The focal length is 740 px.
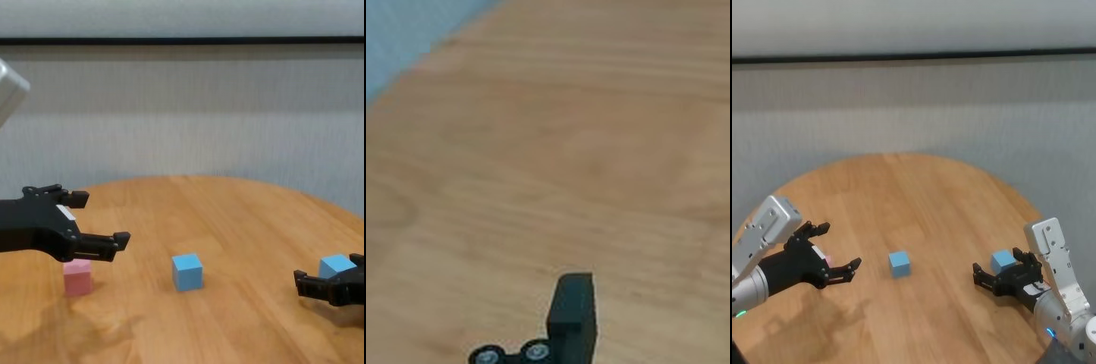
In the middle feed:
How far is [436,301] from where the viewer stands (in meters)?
0.37

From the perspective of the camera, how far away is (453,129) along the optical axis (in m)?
0.46

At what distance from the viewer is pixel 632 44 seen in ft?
1.47

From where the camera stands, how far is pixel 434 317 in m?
0.37

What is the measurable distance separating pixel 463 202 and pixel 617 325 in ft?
0.42

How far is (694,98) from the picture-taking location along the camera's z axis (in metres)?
0.39

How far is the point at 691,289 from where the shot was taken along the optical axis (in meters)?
0.31

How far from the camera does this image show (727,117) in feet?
1.22

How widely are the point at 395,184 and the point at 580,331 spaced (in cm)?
30.3

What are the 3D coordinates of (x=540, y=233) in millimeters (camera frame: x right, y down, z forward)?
(-3, 24, 375)

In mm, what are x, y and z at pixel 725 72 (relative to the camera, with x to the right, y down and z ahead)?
(97, -60, 397)

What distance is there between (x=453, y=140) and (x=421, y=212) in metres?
0.05

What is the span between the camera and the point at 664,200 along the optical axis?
35.4 cm

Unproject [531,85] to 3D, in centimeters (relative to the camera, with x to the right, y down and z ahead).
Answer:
(-1.0, -5.9, 46.2)

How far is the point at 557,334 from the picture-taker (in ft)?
0.53

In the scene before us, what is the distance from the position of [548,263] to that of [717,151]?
3.83 inches
